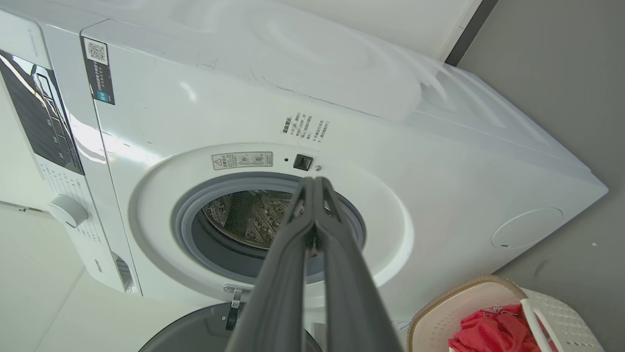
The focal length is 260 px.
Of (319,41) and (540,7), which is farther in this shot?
(540,7)

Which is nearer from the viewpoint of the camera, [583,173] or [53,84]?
[53,84]

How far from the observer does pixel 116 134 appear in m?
0.300

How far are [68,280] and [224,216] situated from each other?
0.811 meters

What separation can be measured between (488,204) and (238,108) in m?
0.378

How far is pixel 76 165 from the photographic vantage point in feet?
1.112

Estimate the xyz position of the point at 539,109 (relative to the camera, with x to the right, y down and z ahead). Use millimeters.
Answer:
(486, -142, 534)

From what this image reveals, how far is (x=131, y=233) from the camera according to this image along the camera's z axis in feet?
1.412

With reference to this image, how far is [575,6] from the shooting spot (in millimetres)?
487

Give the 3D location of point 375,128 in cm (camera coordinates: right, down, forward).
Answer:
(7.2, -5.5, 29.4)

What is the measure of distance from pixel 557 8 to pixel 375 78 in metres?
0.507

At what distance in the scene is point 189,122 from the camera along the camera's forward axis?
287 millimetres

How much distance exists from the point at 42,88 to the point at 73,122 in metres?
0.045

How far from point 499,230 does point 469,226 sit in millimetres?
58

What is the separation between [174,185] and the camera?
1.238 feet

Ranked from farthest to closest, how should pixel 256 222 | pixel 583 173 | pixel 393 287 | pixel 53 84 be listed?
1. pixel 256 222
2. pixel 393 287
3. pixel 583 173
4. pixel 53 84

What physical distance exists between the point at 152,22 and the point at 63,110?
5.70 inches

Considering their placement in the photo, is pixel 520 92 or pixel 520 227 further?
pixel 520 92

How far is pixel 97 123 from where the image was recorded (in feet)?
0.957

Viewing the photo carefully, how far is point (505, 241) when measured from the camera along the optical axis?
17.73 inches

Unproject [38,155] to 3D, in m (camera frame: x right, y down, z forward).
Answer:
(-0.383, -0.028, 0.342)

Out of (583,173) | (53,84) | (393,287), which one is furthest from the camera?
(393,287)

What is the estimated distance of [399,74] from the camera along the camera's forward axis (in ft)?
1.522
